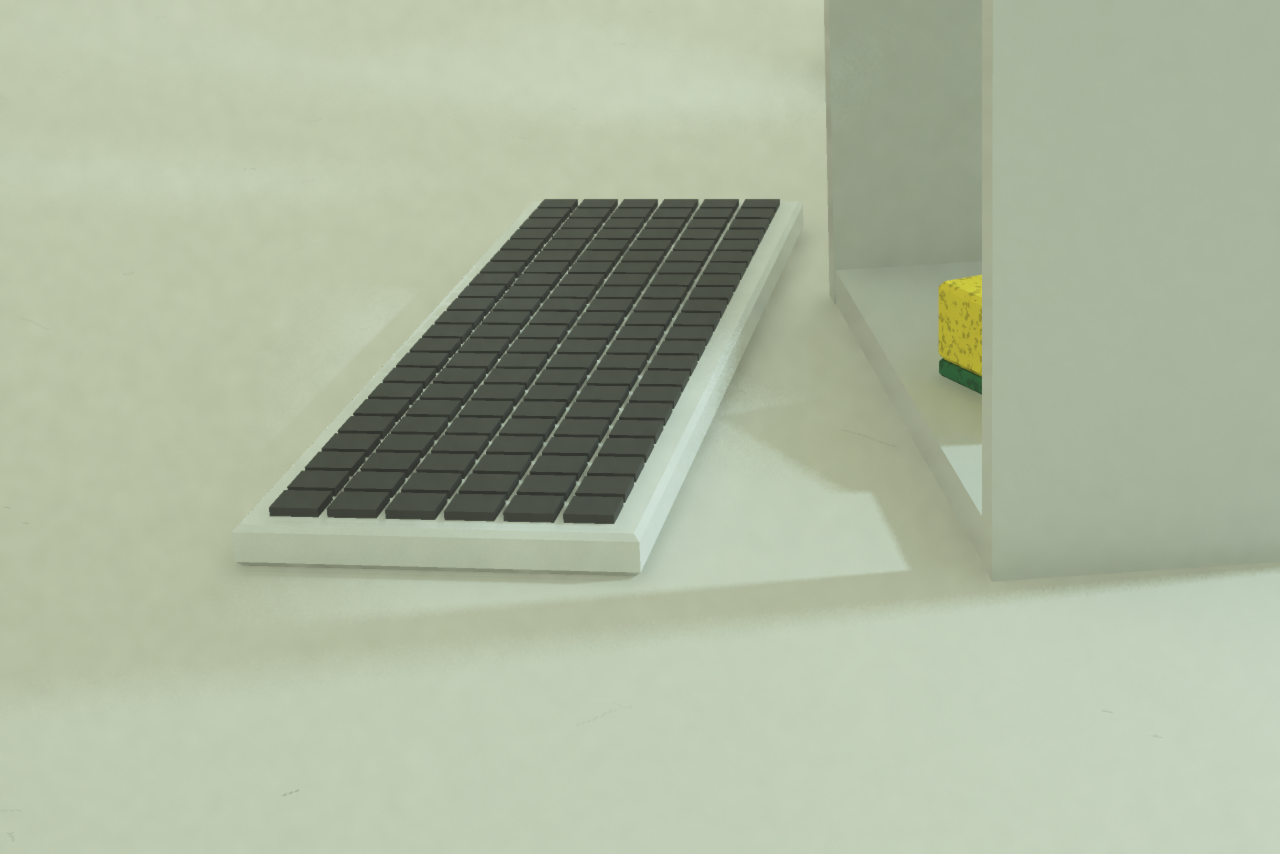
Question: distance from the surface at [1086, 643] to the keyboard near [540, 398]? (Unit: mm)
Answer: 253

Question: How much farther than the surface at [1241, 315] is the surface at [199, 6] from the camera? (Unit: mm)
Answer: 1168

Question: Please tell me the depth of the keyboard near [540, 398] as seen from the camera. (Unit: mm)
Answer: 896

